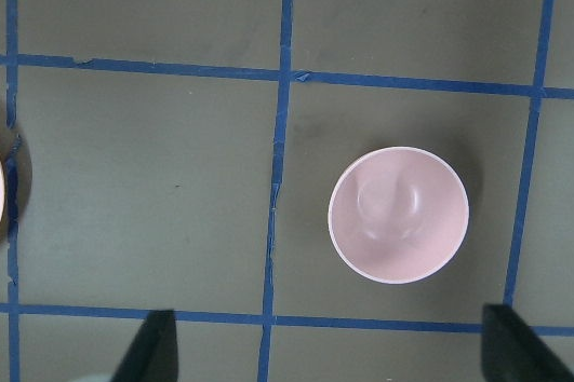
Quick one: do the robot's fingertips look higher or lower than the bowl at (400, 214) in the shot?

Lower

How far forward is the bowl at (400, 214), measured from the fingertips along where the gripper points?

31.3 centimeters

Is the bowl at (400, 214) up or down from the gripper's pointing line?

Down

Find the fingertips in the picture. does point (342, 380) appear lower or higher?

Lower

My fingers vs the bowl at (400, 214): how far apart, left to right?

Right by 9.1 centimeters

